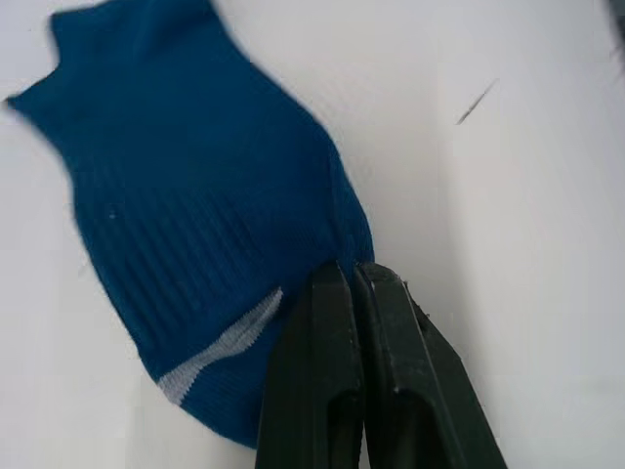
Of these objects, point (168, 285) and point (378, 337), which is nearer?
point (378, 337)

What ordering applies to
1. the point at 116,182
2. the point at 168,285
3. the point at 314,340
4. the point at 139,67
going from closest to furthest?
1. the point at 314,340
2. the point at 168,285
3. the point at 116,182
4. the point at 139,67

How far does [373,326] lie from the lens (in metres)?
0.067

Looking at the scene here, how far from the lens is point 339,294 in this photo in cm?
7.3

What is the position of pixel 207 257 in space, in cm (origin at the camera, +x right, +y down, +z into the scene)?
(-2.6, 0.6, 9.9)

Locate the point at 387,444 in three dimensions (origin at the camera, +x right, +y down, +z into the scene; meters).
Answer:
(0.012, 0.033, 0.061)

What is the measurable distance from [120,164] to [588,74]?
0.148m

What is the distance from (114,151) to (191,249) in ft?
0.178

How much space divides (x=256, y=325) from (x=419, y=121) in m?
0.078

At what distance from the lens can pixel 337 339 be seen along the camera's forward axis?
64mm

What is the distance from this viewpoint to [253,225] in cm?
10.3

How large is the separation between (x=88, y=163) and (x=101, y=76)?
0.149ft

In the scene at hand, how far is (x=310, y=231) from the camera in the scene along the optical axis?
9.9cm

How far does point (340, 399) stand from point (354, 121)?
8.7 centimetres

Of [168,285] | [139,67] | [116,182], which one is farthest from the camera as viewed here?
[139,67]

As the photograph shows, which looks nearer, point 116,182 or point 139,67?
point 116,182

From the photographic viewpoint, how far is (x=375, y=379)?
2.48 inches

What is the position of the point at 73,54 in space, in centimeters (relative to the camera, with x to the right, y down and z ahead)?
(-9.8, -7.5, 15.8)

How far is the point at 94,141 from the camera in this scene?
0.439ft

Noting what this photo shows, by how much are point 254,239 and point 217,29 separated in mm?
95

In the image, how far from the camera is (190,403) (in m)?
0.092

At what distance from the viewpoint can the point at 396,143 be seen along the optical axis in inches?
4.56

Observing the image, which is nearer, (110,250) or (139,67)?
(110,250)
